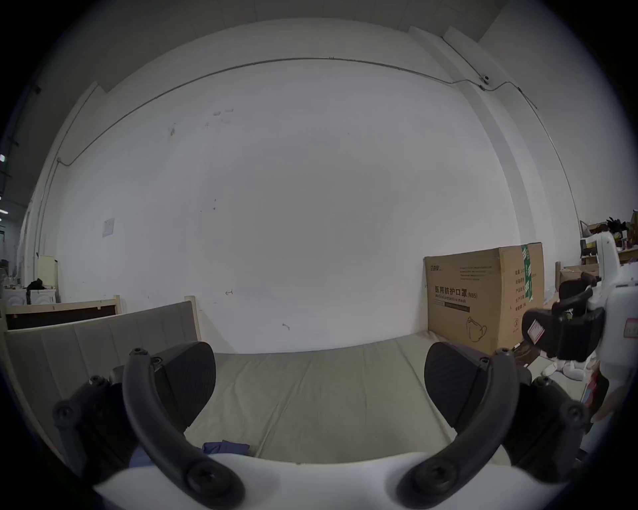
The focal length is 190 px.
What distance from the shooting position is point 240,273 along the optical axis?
1069 millimetres

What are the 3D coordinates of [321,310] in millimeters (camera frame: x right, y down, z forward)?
(12, 320, 1071)

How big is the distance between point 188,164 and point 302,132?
2.972 feet

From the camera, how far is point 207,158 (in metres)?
1.124

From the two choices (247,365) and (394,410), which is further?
(247,365)

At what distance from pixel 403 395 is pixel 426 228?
3.360 ft

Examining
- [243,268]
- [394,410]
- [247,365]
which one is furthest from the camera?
[243,268]

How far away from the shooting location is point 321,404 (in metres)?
0.526

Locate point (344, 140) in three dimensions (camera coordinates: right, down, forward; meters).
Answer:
(0.173, -0.808, 1.162)

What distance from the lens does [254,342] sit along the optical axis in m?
1.033

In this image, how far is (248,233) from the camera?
3.578 feet

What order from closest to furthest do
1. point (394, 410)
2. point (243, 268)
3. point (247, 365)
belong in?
1. point (394, 410)
2. point (247, 365)
3. point (243, 268)

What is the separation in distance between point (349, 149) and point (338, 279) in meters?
0.879

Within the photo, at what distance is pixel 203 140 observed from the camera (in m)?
1.137

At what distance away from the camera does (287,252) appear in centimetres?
109.2

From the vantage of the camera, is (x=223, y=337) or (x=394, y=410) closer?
(x=394, y=410)

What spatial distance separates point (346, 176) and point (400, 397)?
3.940 ft

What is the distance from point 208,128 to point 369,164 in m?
1.318

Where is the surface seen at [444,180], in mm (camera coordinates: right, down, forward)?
(958, -580, 1169)

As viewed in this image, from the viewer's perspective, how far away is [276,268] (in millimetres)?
1081

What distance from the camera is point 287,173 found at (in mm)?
1130

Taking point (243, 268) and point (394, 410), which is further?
point (243, 268)

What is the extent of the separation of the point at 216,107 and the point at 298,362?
2.080m
